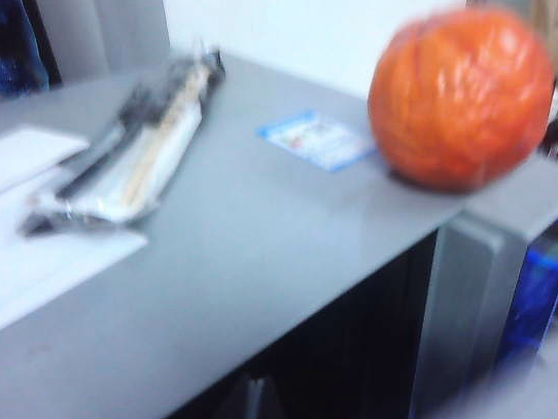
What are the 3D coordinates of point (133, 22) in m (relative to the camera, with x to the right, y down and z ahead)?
(-0.170, -0.220, 0.553)

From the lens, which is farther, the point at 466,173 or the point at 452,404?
the point at 452,404

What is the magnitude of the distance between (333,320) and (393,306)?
0.153 ft

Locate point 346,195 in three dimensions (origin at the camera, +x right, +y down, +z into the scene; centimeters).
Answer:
(3.1, -0.7, 21.2)

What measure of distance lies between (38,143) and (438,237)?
0.688ft

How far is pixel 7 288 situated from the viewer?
164 millimetres

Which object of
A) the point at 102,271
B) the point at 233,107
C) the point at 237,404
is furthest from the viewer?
the point at 233,107

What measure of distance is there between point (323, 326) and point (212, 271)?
4.4cm

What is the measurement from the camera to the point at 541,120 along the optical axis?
0.18m

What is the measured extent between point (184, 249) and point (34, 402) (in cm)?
6.9

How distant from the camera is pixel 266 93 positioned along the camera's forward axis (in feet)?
1.07

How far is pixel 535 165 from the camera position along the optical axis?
231 millimetres

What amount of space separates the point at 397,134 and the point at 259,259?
0.08m

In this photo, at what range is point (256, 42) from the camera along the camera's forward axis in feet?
1.90

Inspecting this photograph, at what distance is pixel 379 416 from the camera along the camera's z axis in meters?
0.25

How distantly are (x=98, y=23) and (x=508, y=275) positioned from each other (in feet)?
2.03

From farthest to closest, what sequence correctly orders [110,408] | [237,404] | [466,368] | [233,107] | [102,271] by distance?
[233,107]
[466,368]
[102,271]
[110,408]
[237,404]

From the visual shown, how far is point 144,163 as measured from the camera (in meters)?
0.22

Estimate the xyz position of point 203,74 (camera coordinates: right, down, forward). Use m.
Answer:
(-0.052, -0.093, 0.321)

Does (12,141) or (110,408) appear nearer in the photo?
(110,408)

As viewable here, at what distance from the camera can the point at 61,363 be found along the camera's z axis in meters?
0.14

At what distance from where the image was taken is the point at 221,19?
0.53 meters

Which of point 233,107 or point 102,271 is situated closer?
point 102,271
